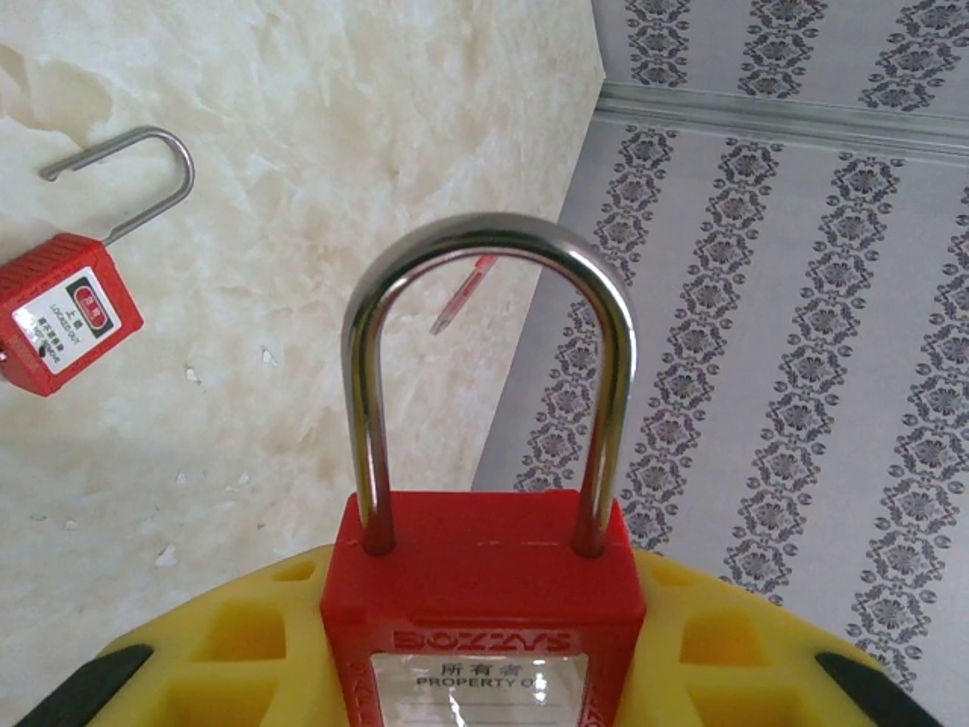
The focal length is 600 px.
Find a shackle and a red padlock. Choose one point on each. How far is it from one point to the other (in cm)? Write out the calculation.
Shackle: pixel (470, 235), depth ≈ 6.0 cm
Red padlock: pixel (473, 609), depth ≈ 7.0 cm
Difference across the image ≈ 4.2 cm
Depth difference = 7.0 − 6.0 = 1.0 cm
Total distance = √(difference across the image² + depth difference²) = √(4.2² + 1.0²) = 4.3 cm
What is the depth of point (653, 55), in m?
0.725
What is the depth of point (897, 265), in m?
0.687
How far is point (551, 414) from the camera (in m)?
0.782
